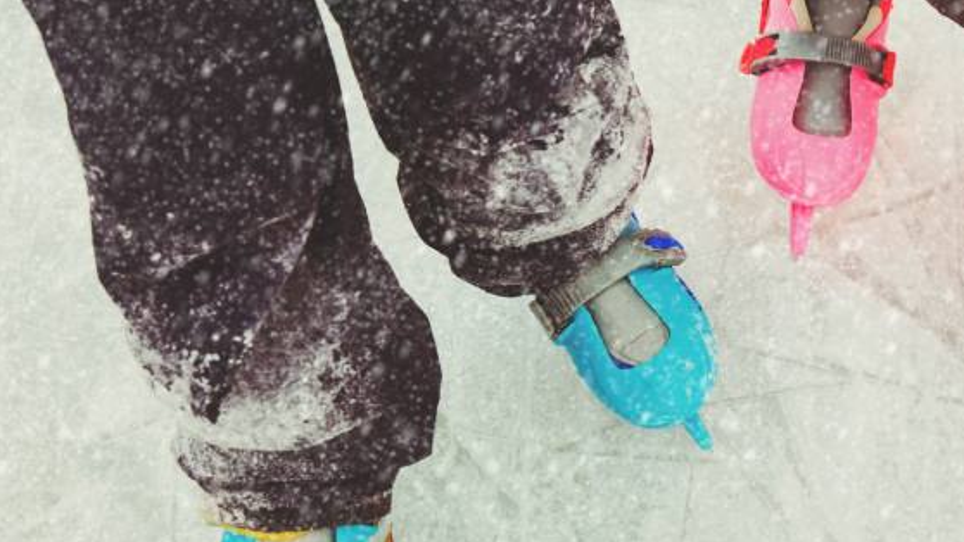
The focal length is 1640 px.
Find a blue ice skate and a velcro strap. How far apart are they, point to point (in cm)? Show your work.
Blue ice skate: pixel (643, 320), depth ~ 102.3 cm
Velcro strap: pixel (818, 52), depth ~ 111.1 cm
Gap across the image ~ 20.8 cm
Depth gap = 111.1 - 102.3 = 8.8 cm
Distance = sqrt(gap across the image**2 + depth gap**2) = sqrt(20.8**2 + 8.8**2) = 22.6 cm
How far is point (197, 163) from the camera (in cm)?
75.3
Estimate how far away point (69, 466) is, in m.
1.083
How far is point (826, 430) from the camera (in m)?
1.076
